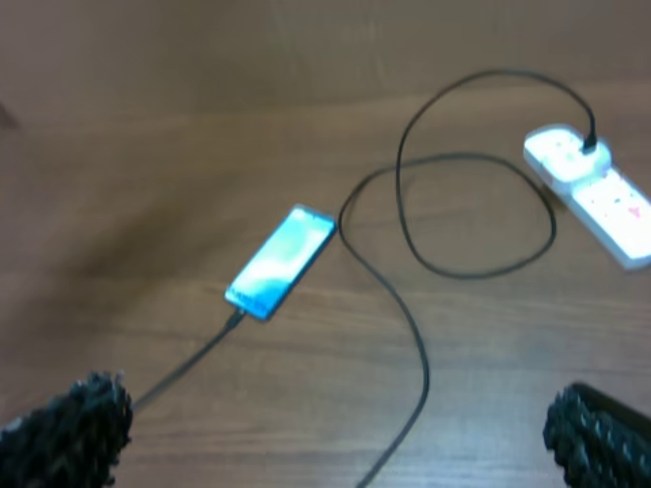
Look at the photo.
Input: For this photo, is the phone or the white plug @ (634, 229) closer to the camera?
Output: the white plug
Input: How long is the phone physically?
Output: 0.160 m
